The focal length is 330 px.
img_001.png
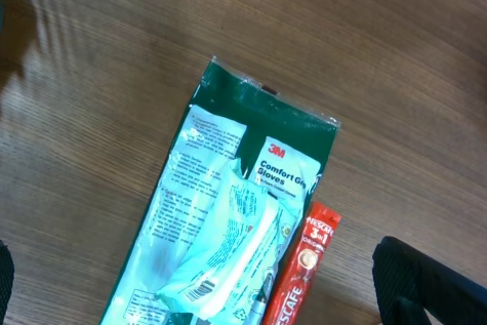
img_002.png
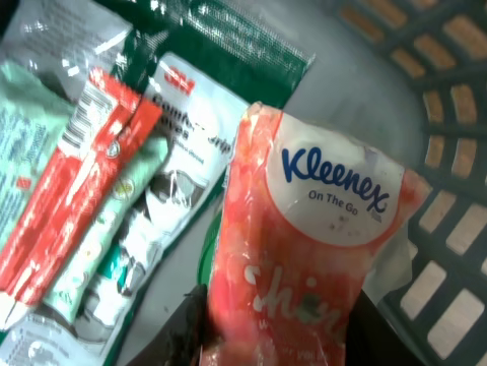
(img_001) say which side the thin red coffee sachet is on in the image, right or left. right
